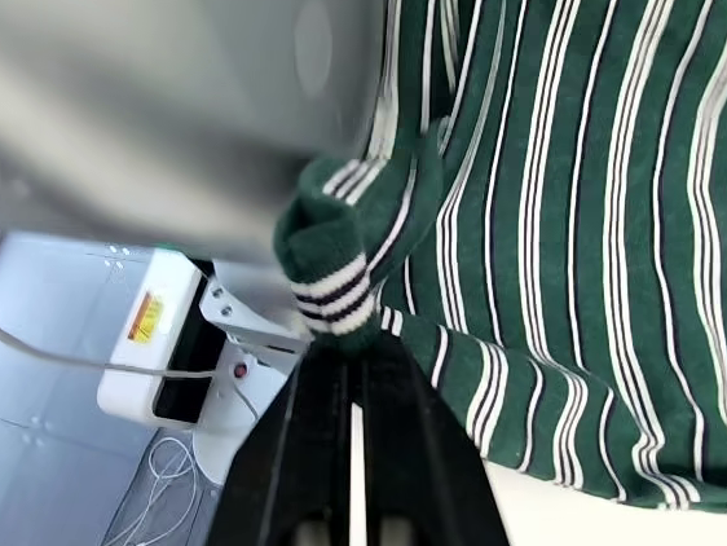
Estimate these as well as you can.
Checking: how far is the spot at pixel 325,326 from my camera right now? 75 millimetres
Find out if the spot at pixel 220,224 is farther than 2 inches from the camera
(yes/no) yes
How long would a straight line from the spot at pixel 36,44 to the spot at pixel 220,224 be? 63 millimetres
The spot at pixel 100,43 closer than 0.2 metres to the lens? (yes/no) yes
